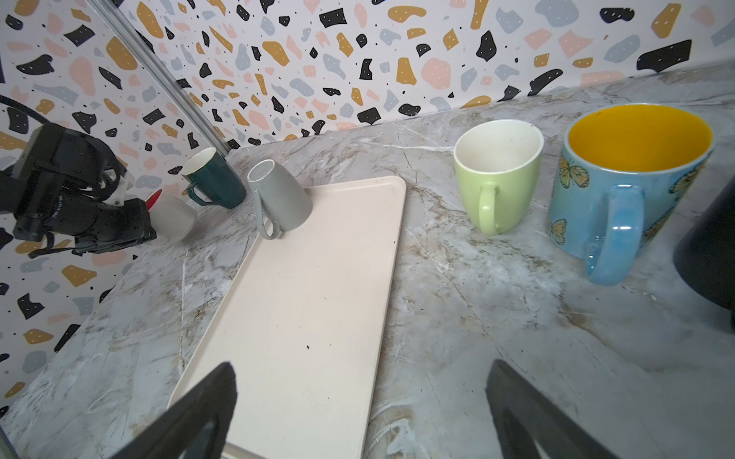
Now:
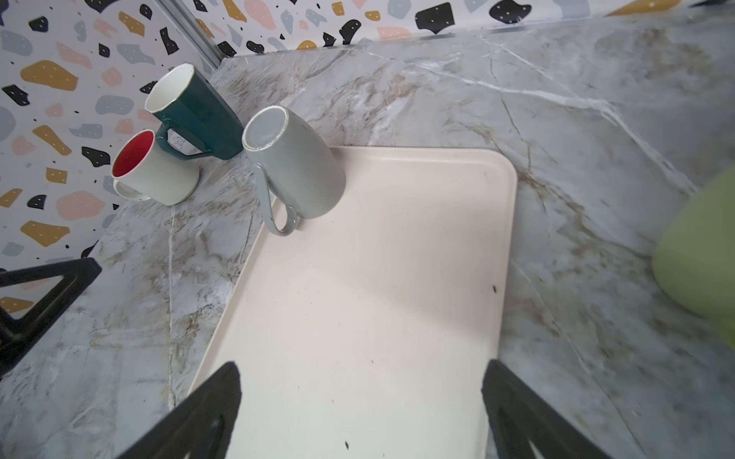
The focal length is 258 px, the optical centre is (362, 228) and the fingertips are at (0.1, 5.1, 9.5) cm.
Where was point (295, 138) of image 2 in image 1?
[279, 175]
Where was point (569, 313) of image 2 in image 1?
[432, 247]
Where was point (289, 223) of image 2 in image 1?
[275, 231]
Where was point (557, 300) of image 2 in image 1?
[427, 242]
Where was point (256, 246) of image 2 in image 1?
[252, 249]
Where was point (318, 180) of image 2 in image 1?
[293, 203]
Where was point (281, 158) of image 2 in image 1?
[271, 189]
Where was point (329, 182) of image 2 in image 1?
[301, 206]
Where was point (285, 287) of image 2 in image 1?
[270, 272]
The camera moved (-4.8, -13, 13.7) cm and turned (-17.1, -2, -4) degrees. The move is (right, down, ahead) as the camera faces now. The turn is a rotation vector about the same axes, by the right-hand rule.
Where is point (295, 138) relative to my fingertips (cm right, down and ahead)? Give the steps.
Match in image 1: (279, 175)
Lens distortion: small
With the camera's turn undone = (279, 175) rotated by (17.1, 2, 4) degrees = (287, 82)
Parallax in y = 82 - 138 = -56 px
Pixels from centre = 82 - 228 = -146 px
Depth = (focal length * move down - pixels from centre * move ahead) / parallax = (258 * (-13) - (-146) * 13.7) / (-56) = (-3354 - (-2000.2)) / (-56) = -1353.8 / (-56) = 24.2 cm
Right of the camera ≈ -6.2 cm
Down from the camera ≈ -7.8 cm
From the fingertips = (right, down, depth) - fingertips = (-6.2, -7.8, 24.2) - (0.1, 5.1, 9.5) = (-6.3, -12.9, 14.7) cm
Between the fingers? no
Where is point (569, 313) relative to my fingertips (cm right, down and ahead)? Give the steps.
Match in image 1: (432, 247)
Lens distortion: small
With the camera's turn undone = (432, 247) rotated by (17.1, 2, 4) degrees = (445, 174)
Parallax in y = 174 - 313 = -139 px
Pixels from centre = 174 - 228 = -54 px
Depth = (focal length * move down - pixels from centre * move ahead) / parallax = (258 * (-13) - (-54) * 13.7) / (-139) = (-3354 - (-739.8)) / (-139) = -2614.2 / (-139) = 18.8 cm
Right of the camera ≈ 15.1 cm
Down from the camera ≈ 5.9 cm
From the fingertips = (right, down, depth) - fingertips = (15.1, 5.9, 18.8) - (0.1, 5.1, 9.5) = (15.0, 0.8, 9.3) cm
Between the fingers? no
